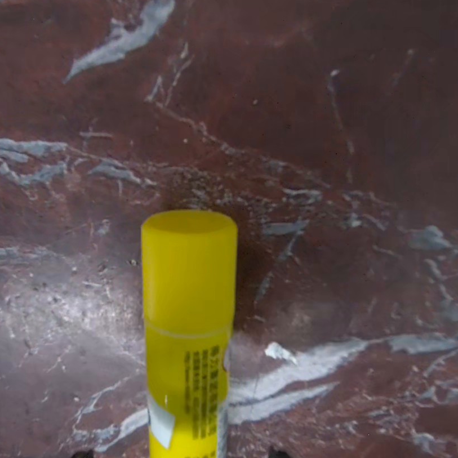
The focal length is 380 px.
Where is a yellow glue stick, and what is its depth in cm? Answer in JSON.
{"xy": [189, 239], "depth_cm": 9.2}
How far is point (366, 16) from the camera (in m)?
0.094
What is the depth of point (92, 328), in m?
0.129
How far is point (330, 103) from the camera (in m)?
0.101
